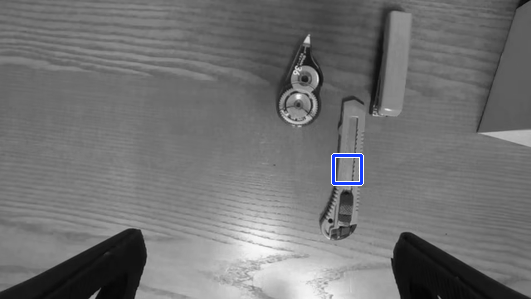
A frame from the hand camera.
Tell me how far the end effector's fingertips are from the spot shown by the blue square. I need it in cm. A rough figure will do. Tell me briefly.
Straight-line range from the fingertips to the spot shown by the blue square: 21 cm.

